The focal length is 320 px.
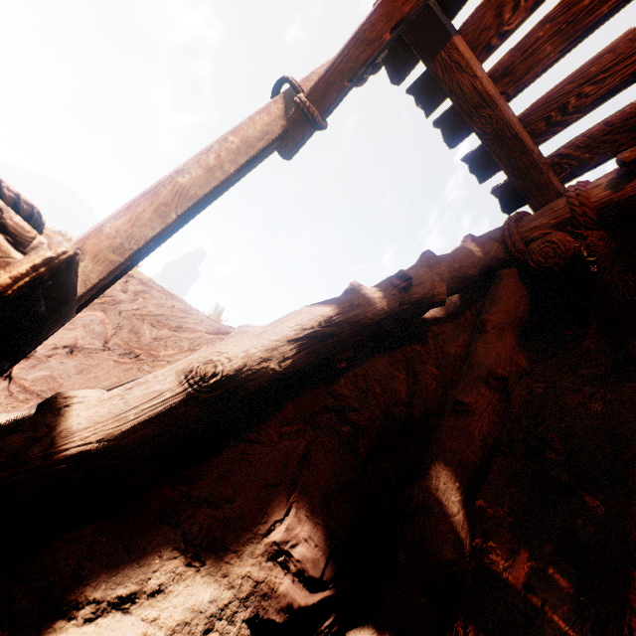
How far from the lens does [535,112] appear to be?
272cm

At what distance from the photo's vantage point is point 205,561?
1.37 metres

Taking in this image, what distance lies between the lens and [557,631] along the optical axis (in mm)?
2996

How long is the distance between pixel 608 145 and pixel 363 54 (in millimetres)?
2164

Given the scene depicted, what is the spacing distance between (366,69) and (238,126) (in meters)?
0.99

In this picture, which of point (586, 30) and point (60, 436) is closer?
point (60, 436)

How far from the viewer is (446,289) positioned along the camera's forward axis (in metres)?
2.69

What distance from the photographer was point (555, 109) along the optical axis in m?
2.64

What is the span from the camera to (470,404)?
226cm

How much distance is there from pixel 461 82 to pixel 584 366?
3010 mm

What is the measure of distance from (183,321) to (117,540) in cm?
316

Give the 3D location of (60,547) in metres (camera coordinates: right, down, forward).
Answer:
(-1.02, 0.91, 1.26)

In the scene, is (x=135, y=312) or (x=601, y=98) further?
(x=135, y=312)

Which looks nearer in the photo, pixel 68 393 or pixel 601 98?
pixel 68 393

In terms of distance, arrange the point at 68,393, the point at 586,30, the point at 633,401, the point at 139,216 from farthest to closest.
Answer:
the point at 633,401 > the point at 586,30 > the point at 139,216 > the point at 68,393

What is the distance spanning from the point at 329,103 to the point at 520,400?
10.1 ft

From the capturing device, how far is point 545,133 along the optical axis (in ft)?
9.14

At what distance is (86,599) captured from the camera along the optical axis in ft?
3.86

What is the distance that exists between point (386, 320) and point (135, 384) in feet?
4.97

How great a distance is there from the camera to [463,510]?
1.91 m

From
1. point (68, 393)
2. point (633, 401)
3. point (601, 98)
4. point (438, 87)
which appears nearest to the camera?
point (68, 393)

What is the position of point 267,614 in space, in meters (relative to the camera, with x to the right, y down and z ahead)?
(-0.22, 1.32, 1.42)

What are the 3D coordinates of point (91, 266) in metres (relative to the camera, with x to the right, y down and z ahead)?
(-1.16, -0.26, 1.63)
